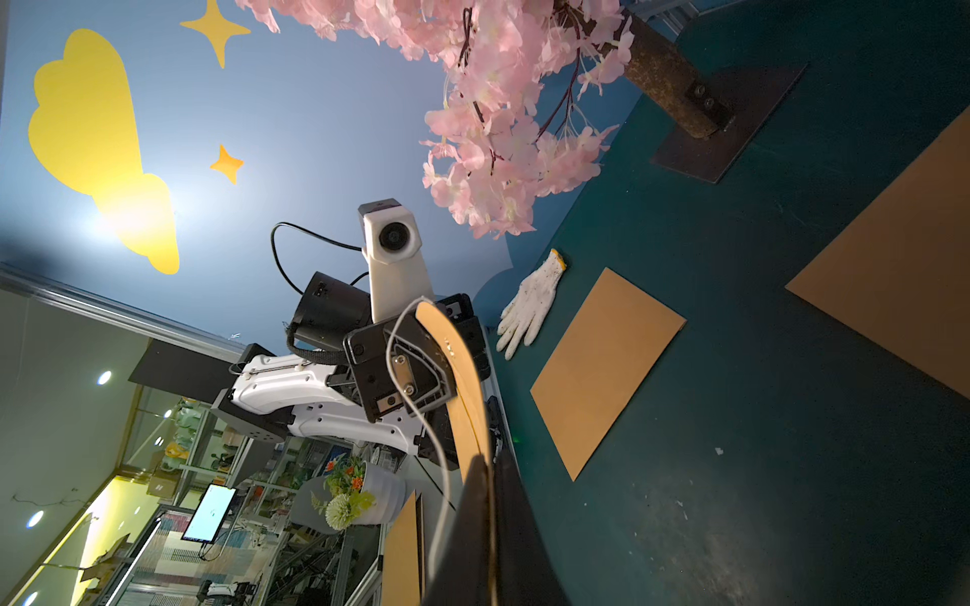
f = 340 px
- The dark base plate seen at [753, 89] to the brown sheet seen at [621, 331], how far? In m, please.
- 0.331 m
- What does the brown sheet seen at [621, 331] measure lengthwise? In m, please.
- 0.234 m
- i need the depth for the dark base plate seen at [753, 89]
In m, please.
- 0.433 m
